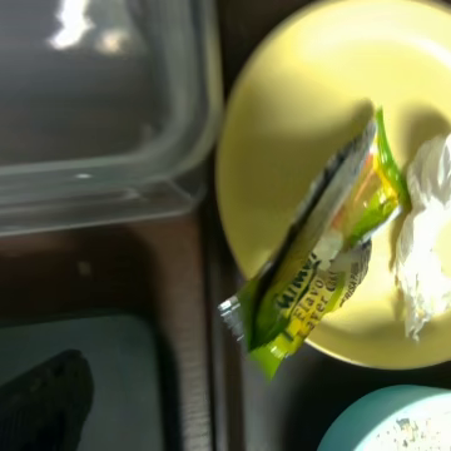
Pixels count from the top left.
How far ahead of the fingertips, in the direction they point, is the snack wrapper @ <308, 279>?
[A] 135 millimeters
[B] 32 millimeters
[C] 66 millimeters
[C]
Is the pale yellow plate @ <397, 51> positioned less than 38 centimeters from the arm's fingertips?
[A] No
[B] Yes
[B]
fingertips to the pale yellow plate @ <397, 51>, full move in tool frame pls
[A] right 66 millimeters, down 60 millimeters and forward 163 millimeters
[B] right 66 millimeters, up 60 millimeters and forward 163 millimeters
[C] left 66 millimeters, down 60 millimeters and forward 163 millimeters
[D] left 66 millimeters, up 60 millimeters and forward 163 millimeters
[B]
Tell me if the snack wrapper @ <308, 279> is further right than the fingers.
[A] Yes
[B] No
[A]
